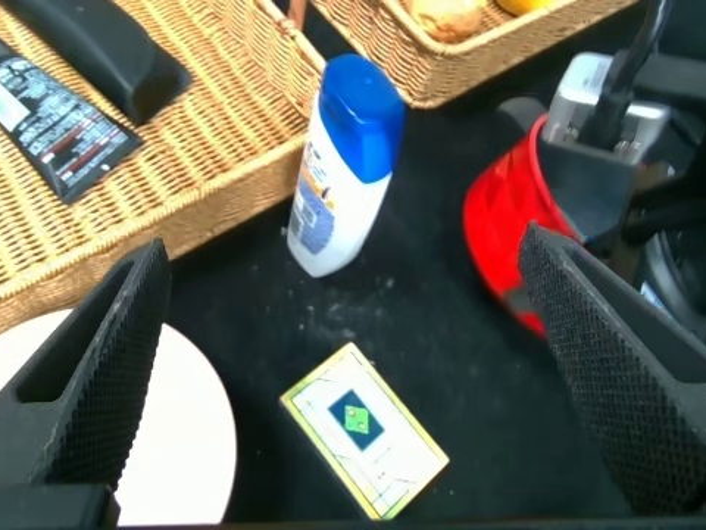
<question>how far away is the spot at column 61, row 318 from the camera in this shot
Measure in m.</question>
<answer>Roughly 0.236 m.</answer>
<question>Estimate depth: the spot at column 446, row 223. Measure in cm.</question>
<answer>I'd estimate 40.4 cm.</answer>
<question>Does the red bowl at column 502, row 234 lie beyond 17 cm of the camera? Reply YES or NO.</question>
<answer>YES</answer>
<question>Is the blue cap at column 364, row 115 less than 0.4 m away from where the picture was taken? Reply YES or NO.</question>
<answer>YES</answer>
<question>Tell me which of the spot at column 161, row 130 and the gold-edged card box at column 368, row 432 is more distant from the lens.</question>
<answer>The spot at column 161, row 130 is further.</answer>
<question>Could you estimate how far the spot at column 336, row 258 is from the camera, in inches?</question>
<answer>Close to 12.7 in.</answer>
